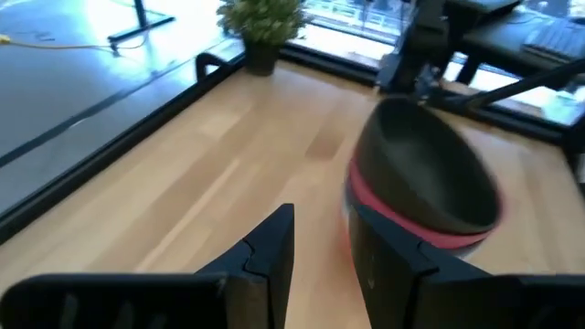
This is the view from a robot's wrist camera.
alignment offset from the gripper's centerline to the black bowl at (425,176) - right: 138 millimeters and down: 70 millimeters
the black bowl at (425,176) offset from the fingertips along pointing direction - 217 millimeters
